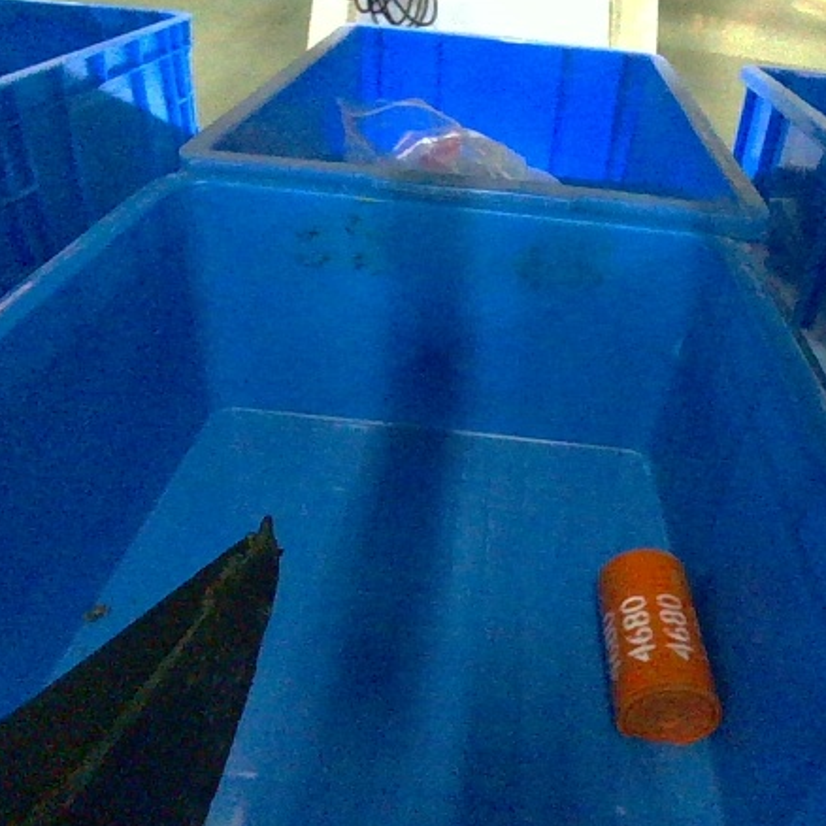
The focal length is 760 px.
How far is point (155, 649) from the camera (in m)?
0.08
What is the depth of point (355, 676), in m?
0.36
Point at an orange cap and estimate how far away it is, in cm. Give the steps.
Position in the image: (660, 644)
Edge pixels: (647, 550), (672, 744)
Size in the image = √((672 - 647)² + (744 - 550)²) = 196 px
True size ≈ 8.8 cm
Depth = focal length × true size / size in the image = 760 × 8.8 / 196 = 34.1 cm
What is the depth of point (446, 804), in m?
0.31
